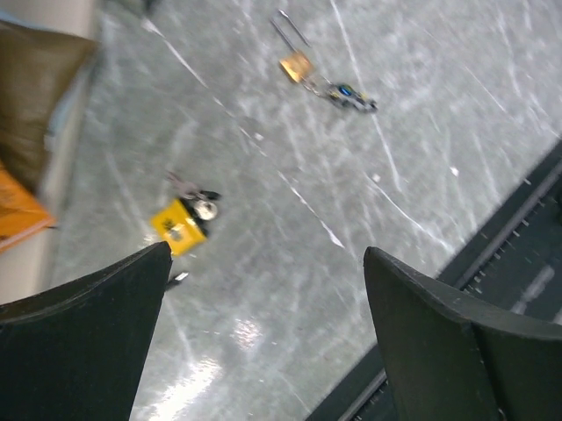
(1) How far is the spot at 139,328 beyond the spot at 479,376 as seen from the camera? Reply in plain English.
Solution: I'd say 5.5 centimeters.
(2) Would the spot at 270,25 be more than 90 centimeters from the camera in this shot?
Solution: no
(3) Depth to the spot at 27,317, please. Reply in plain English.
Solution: The spot at 27,317 sits about 7.1 centimeters away.
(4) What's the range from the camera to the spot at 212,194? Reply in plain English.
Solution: Its depth is about 33.7 centimeters.
